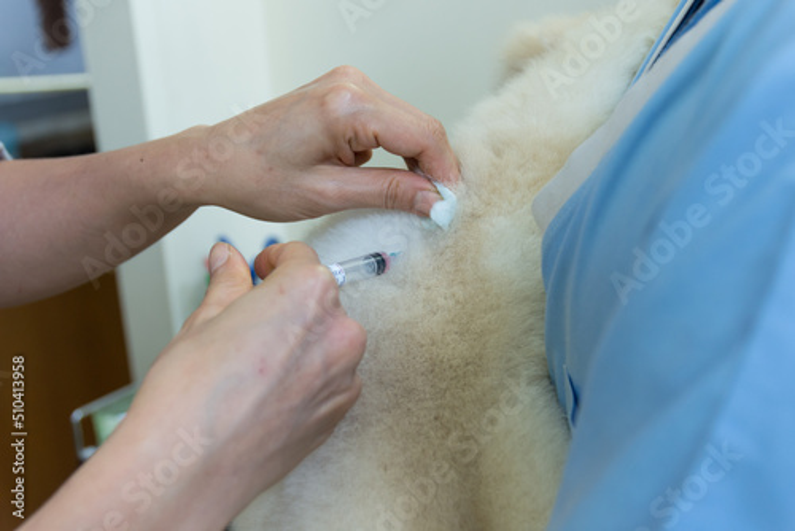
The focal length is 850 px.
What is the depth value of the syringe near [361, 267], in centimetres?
45.8 cm
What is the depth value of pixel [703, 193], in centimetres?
31.5 cm
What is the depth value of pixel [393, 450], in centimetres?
43.4 cm
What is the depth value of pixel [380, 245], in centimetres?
46.1 cm
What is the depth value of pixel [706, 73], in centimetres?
33.4 cm
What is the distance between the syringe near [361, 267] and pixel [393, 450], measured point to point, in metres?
0.098 m
